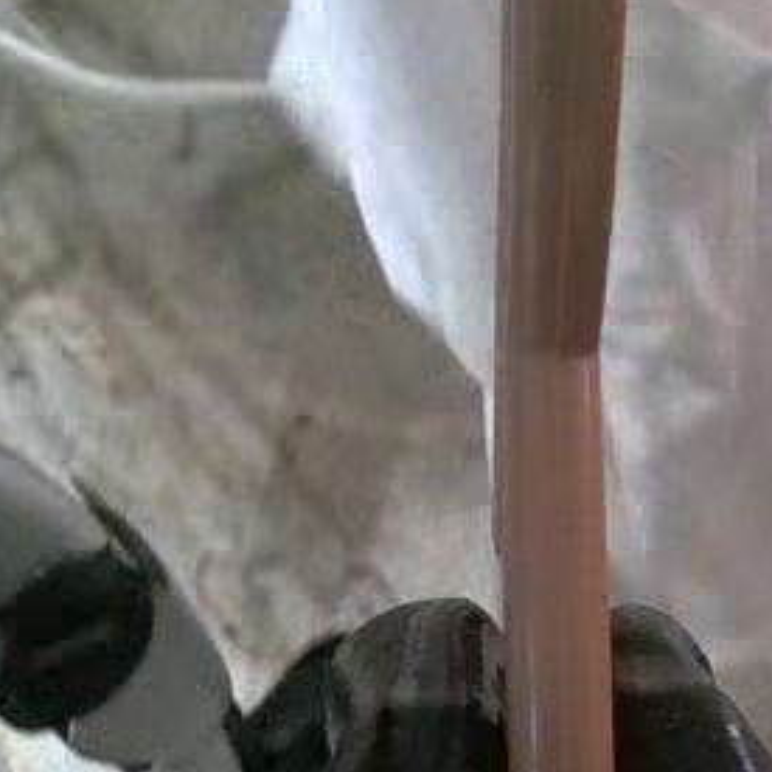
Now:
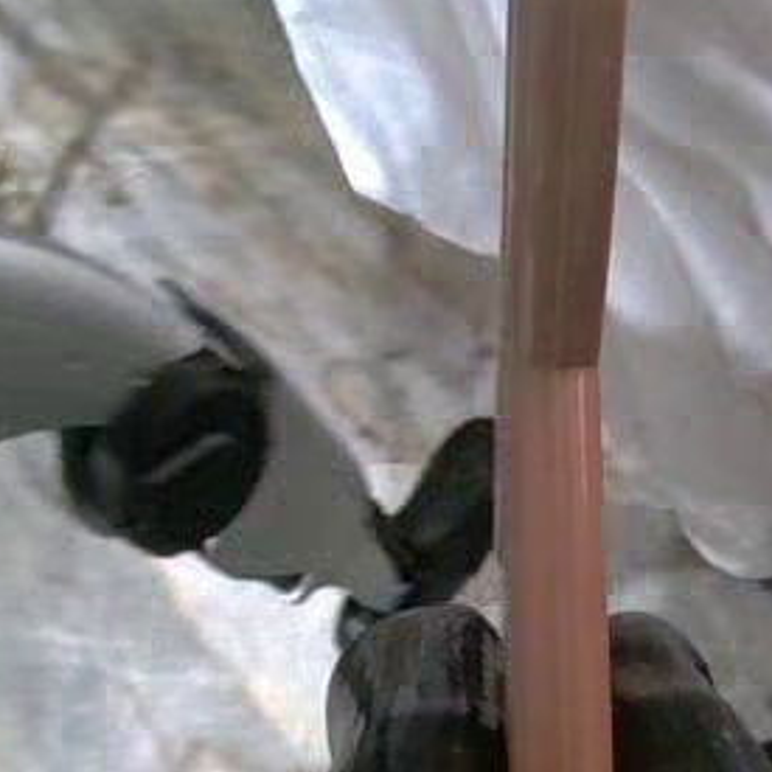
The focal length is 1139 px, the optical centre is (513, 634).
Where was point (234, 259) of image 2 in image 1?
[127, 450]
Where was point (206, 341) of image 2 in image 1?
[106, 539]
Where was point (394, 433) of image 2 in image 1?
[257, 637]
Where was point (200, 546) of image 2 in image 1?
[63, 726]
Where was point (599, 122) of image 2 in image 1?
on the gripper
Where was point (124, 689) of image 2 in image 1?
out of view
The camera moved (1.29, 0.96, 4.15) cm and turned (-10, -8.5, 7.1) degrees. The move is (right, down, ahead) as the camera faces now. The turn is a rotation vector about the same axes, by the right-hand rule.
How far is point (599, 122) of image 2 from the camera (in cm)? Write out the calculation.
In image 1: it moves with the camera, so can't triangulate
Depth by eye ≈ 6.9 cm
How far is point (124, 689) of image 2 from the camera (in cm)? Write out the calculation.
In image 1: out of view, so can't triangulate
Depth by eye ≈ 86.1 cm
